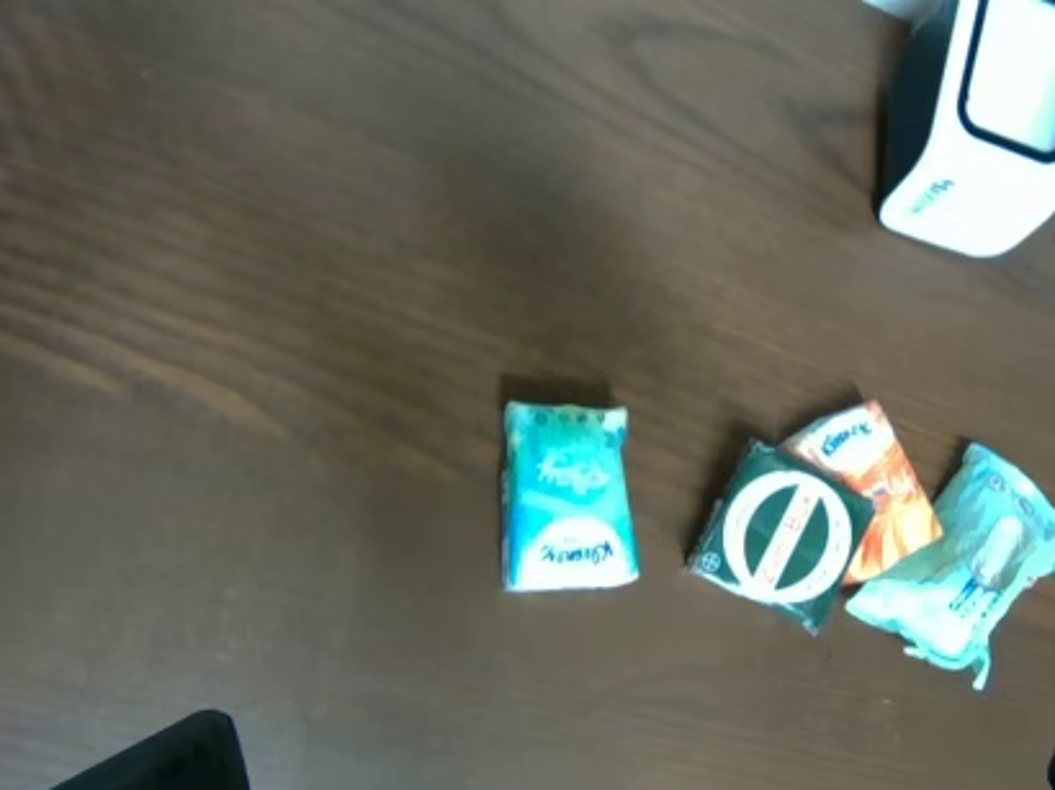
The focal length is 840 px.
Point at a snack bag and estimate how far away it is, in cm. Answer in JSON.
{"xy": [850, 446], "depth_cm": 38.9}
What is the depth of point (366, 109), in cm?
37.4
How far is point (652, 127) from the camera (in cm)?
42.5
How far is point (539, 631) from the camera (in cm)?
35.0
